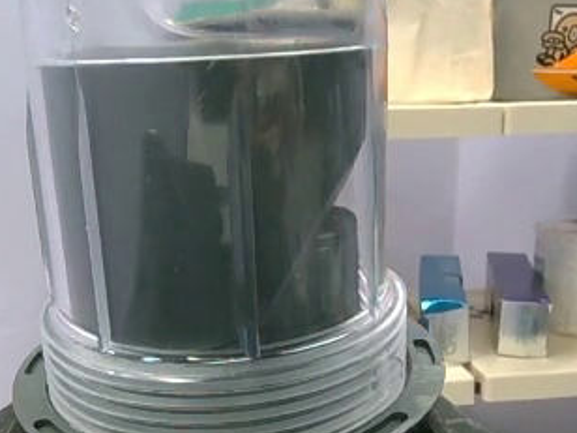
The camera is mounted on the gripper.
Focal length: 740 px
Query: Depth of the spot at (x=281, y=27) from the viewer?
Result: approximately 9.2 cm
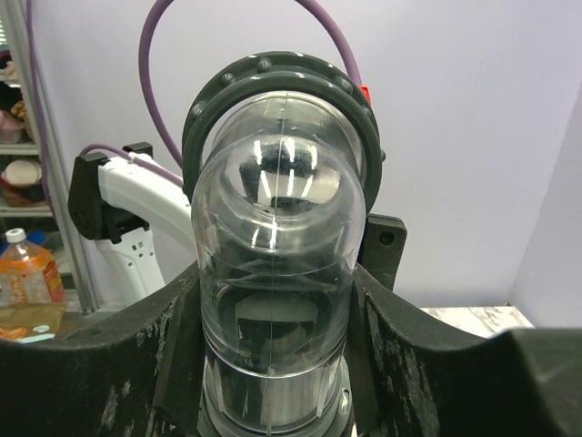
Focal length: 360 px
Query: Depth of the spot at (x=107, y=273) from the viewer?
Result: approximately 82.1 cm
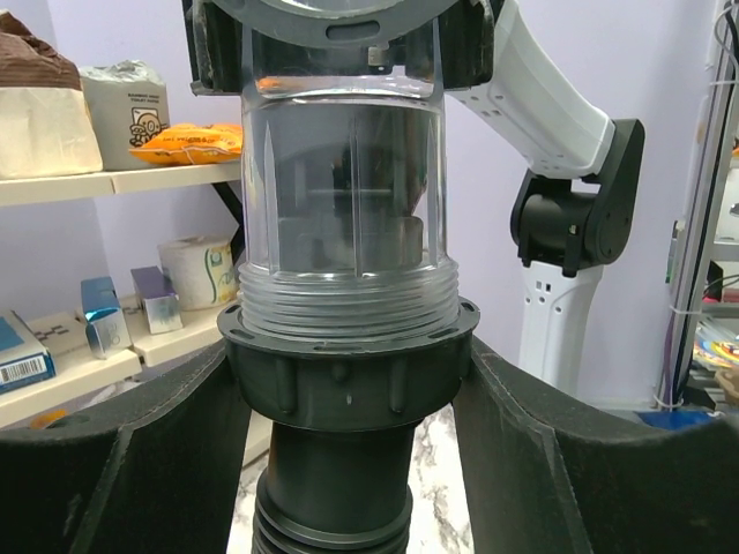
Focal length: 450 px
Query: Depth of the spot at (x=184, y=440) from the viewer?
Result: approximately 8.9 cm
